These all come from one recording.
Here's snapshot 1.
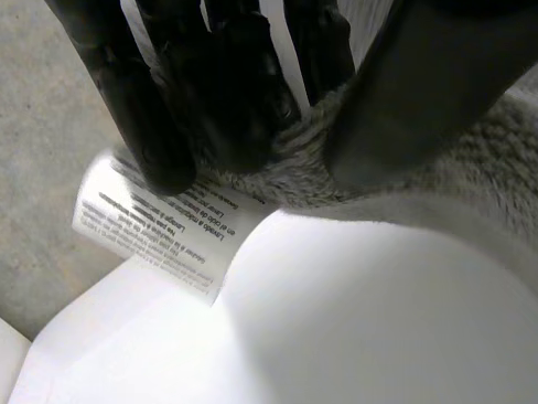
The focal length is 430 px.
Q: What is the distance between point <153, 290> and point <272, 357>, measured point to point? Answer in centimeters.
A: Around 21.7 cm.
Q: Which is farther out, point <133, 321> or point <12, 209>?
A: Point <12, 209>.
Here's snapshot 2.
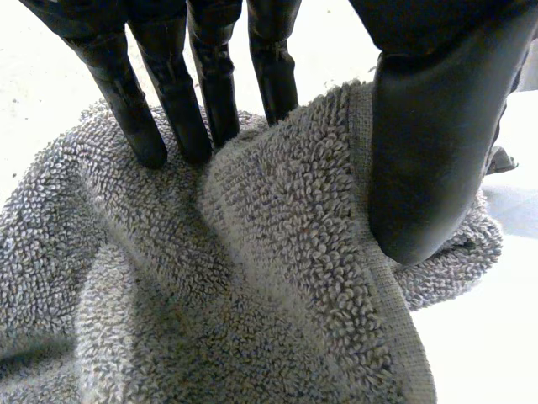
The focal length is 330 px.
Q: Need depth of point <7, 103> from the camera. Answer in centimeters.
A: Around 52.9 cm.
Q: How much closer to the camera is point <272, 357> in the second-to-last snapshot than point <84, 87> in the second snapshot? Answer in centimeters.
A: 26.1 cm.
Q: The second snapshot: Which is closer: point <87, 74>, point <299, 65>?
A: Point <87, 74>.
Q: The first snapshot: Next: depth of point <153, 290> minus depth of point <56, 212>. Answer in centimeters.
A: Around -7.3 cm.
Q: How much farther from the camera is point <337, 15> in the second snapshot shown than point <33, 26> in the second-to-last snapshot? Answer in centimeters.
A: 22.3 cm.
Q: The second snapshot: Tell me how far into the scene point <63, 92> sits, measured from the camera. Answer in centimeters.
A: Around 55.3 cm.
